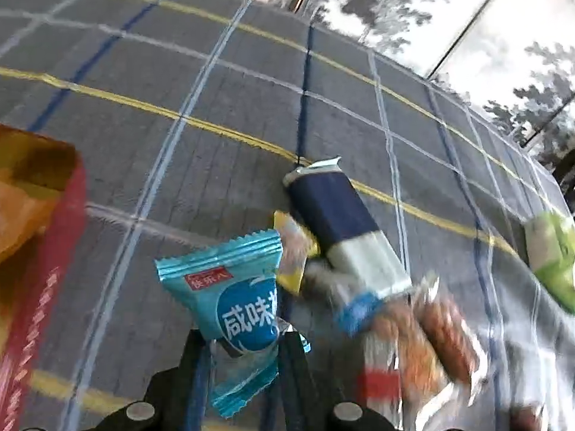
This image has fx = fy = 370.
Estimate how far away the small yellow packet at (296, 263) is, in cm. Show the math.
Actual size ~ 4.9 cm
Endpoints: (294, 219), (298, 294)
Apparent size = sqrt((298 - 294)**2 + (294 - 219)**2) = 75 px
Distance from the camera = focal length * actual size / apparent size = 370 * 4.9 / 75 = 24.2 cm
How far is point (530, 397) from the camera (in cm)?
25.7
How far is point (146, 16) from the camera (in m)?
0.355
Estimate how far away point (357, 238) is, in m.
0.254
